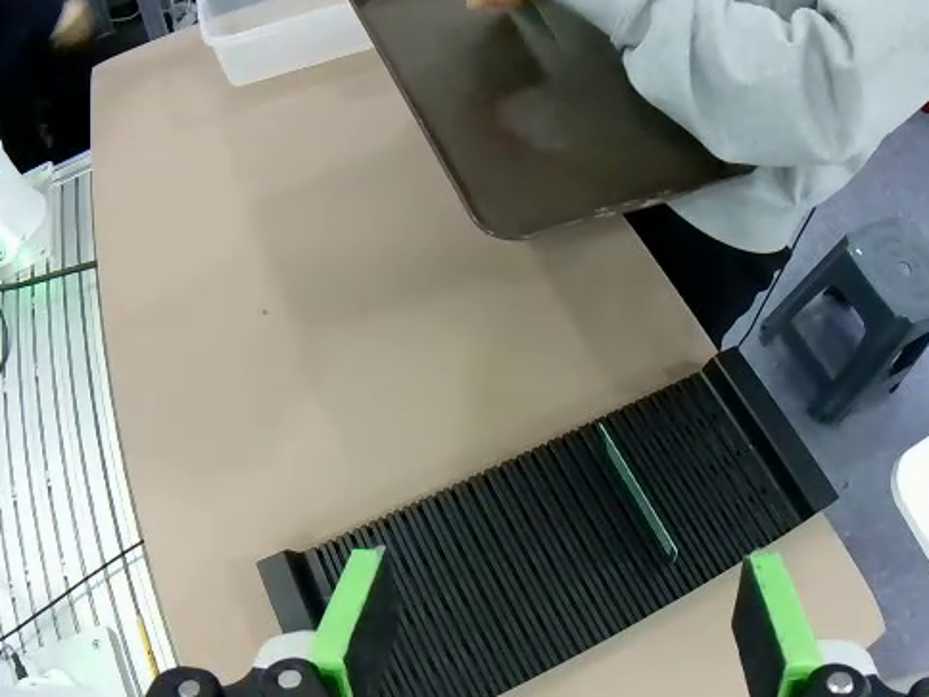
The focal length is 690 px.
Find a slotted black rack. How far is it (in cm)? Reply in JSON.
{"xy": [526, 563], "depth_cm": 57.0}
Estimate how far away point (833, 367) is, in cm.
173.9
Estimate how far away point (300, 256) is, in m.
0.715
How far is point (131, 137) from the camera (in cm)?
78.4
